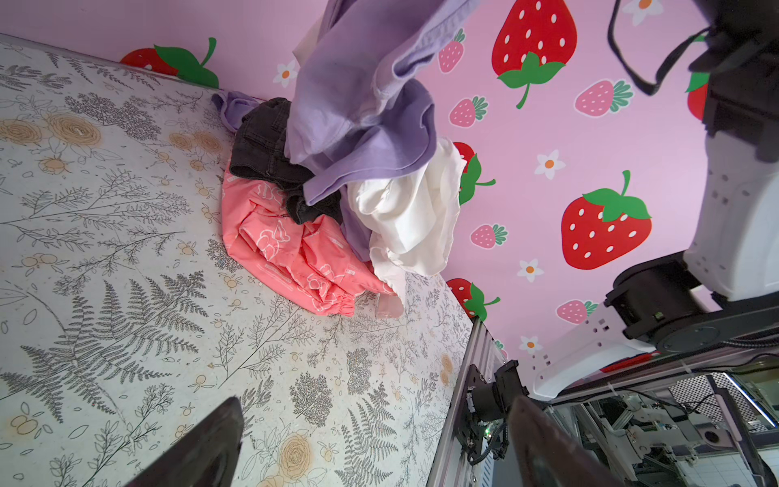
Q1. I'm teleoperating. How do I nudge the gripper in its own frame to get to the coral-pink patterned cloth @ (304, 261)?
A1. 103 mm to the left / 96 mm down / 286 mm forward

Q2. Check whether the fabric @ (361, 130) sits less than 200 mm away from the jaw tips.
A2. no

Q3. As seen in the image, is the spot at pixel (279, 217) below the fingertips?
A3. no

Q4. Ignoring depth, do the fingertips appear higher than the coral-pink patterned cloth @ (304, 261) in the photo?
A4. no

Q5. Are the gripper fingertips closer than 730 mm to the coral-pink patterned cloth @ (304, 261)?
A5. yes

